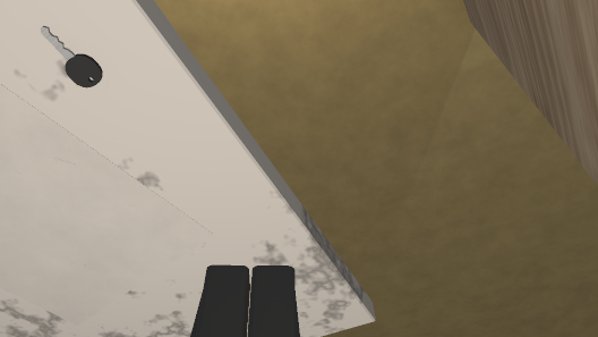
**Question:** Of point (356,90) and the key near (76,62), which sits deeper in the scene?
**Answer:** Point (356,90).

**Question:** Of point (224,244) and point (460,150), which sits deeper in the scene?
**Answer:** Point (460,150).

**Question:** Of point (417,283) and point (393,159), which sits deeper in the scene?
**Answer:** Point (417,283).

**Question:** Of point (309,278) and point (490,225), which sits deeper in the scene?
**Answer:** Point (490,225).

**Question:** how far away is point (309,278) from the key near (76,62)
Use cm.
**Answer:** 32.1 cm.

**Question:** I'm wondering how far point (417,283) is from point (460,150). Use cm.
**Answer:** 52.3 cm.

